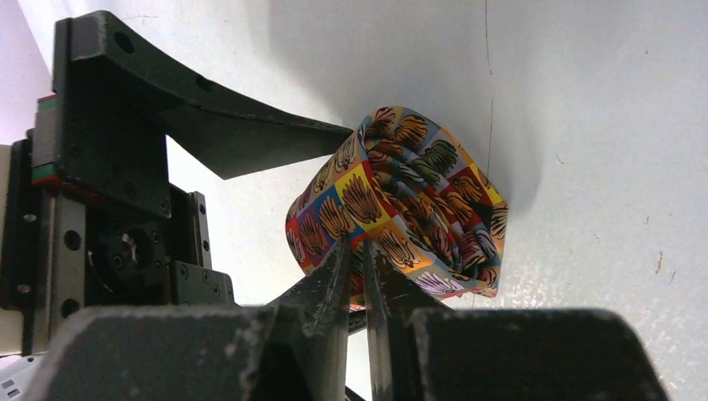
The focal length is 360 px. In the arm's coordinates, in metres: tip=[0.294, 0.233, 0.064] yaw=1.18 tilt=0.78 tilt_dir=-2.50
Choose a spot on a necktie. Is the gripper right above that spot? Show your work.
Necktie: at (402, 191)
Going straight down, the gripper lands at: (355, 244)
Error right in the picture ≈ 0.000 m
Error up in the picture ≈ 0.012 m
Picture right, in the arm's axes = (cos(yaw), sin(yaw)) = (cos(1.18), sin(1.18)) = (0.381, 0.925)
Picture up, in the arm's axes = (-sin(yaw), cos(yaw)) = (-0.925, 0.381)
Move = error right × picture right + error up × picture up = 0.000 × (0.381, 0.925) + 0.012 × (-0.925, 0.381) = (-0.011, 0.005) m
New position = tip + move = (0.294, 0.233) + (-0.011, 0.005) = (0.283, 0.238) m
Length of the move = √((-0.011)² + 0.005²) = 0.012 m
Lined up (within 0.02 m)? 0.012 < 0.02, so yes
